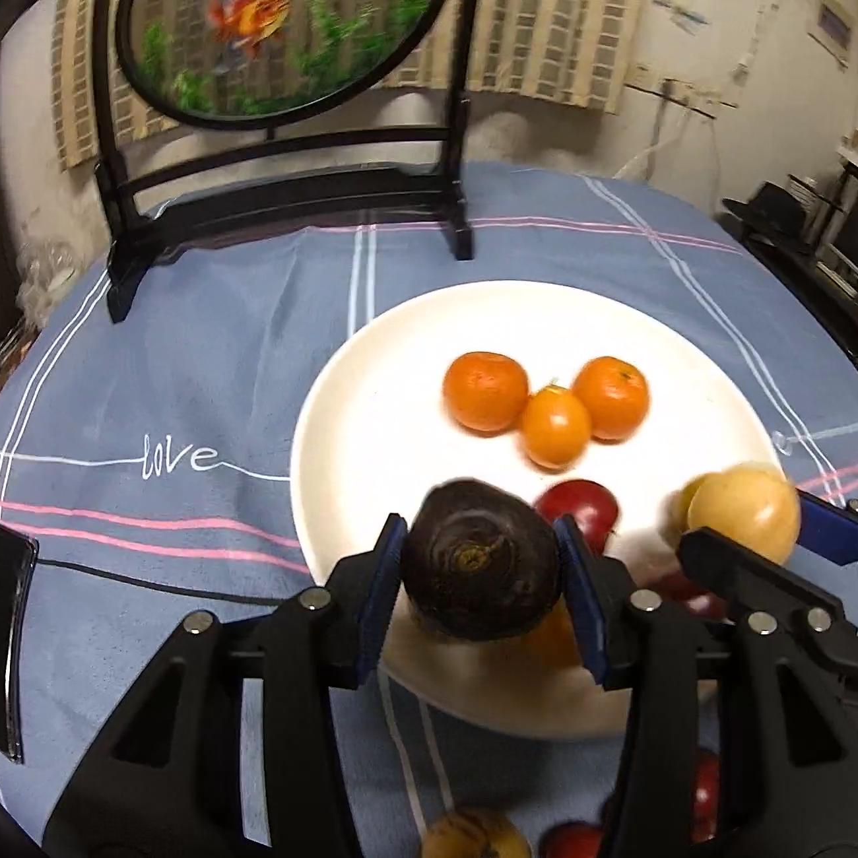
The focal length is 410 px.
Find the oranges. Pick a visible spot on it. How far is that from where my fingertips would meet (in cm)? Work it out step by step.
Where the fingertips would meet: pixel (477, 524), depth ~ 13.1 cm
Oranges: pixel (548, 403), depth ~ 18.7 cm
Ahead = object depth - fingertip depth = 18.7 - 13.1 = 5.6 cm
Right of the fingertips ~ 3.3 cm
Down from the fingertips ~ -4.2 cm
Total distance = sqrt(ahead**2 + right**2 + down**2) = sqrt(5.6**2 + 3.3**2 + (-4.2)**2) = 7.7 cm
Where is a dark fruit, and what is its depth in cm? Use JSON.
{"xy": [479, 561], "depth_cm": 9.8}
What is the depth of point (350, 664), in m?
0.060
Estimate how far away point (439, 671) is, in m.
0.120
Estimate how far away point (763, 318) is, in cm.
33.1
